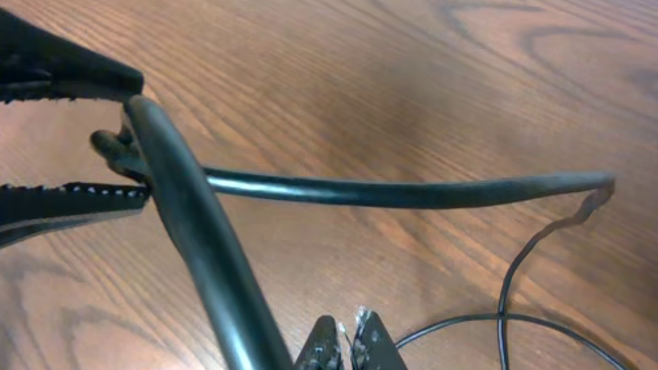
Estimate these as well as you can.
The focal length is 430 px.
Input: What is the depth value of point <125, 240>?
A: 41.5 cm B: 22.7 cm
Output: A
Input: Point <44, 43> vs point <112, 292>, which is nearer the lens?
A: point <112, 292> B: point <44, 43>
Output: B
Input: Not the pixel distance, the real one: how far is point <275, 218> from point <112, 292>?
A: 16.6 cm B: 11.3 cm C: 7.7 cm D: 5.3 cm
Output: A
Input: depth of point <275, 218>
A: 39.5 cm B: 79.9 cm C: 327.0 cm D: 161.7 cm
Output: A
